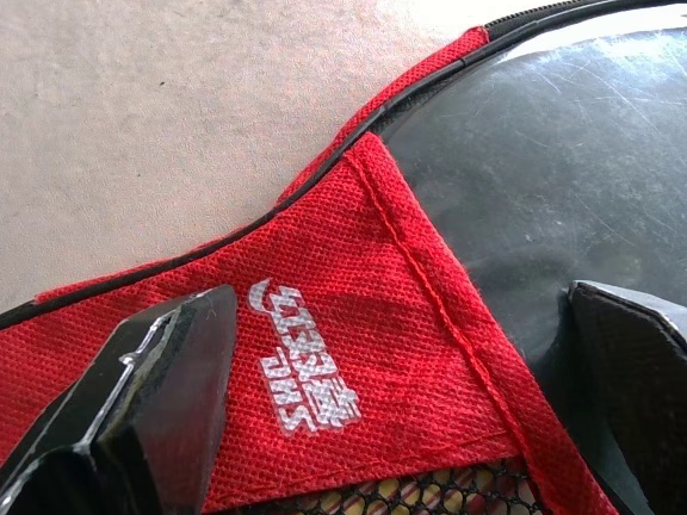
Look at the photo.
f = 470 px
the point at (236, 179)/the white logo near (305, 371) farther from lens ... the point at (236, 179)
the point at (422, 254)/the point at (152, 12) farther from lens ... the point at (152, 12)
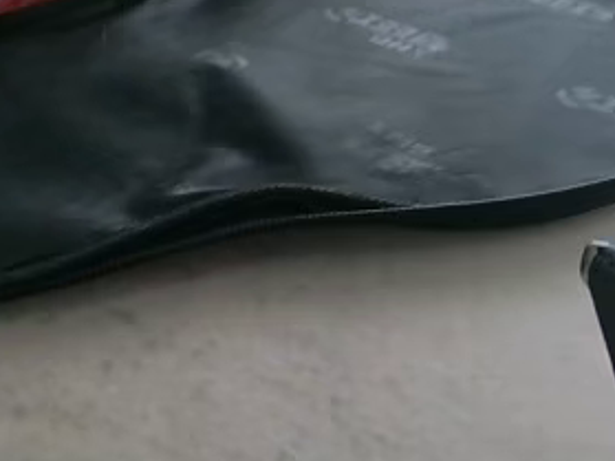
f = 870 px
the point at (494, 380)/the point at (12, 133) farther from lens ... the point at (12, 133)
the point at (448, 365)/the point at (199, 98) farther from lens ... the point at (199, 98)
